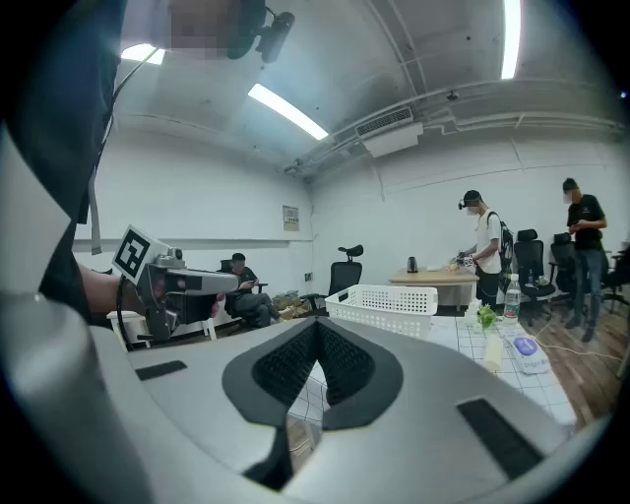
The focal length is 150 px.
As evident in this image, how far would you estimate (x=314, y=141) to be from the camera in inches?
99.64

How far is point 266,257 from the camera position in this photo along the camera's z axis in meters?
2.817

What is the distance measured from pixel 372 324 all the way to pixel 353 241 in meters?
2.761

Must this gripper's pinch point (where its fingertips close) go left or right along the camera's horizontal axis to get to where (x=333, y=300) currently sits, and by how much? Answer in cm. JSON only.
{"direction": "right", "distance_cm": 6.2}

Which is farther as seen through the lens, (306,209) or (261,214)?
(306,209)

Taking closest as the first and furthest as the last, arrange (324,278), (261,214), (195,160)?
(195,160) → (261,214) → (324,278)

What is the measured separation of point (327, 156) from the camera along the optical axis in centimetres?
273.3

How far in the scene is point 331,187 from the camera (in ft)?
11.097

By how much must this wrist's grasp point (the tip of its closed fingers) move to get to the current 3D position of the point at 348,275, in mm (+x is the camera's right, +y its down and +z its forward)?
(349, 267, 1539)

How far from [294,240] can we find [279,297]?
1.290 m

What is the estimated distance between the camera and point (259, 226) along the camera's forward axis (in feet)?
8.808

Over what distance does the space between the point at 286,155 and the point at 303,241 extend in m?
1.998

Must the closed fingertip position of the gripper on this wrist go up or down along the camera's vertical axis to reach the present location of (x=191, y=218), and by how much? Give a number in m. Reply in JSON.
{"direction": "up", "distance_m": 0.481}

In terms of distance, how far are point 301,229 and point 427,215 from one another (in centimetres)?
262.3

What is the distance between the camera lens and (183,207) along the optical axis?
5.562 ft

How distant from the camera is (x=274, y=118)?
1.874 m

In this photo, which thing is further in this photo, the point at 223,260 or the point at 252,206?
the point at 252,206

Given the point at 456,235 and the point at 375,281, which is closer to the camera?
the point at 456,235

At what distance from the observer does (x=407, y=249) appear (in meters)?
2.392

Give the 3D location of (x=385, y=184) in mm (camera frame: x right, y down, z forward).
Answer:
(1270, -1190, 2578)

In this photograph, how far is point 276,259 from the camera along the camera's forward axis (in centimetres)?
297.4

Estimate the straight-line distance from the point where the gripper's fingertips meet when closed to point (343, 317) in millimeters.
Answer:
408

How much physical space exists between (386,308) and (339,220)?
2.835 metres

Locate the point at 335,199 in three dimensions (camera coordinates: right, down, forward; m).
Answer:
(0.379, -1.101, 3.332)

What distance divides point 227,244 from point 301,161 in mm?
2037

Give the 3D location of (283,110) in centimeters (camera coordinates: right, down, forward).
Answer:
(-42.9, -163.7, 138.9)

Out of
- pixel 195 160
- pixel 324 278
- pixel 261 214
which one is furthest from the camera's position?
pixel 324 278
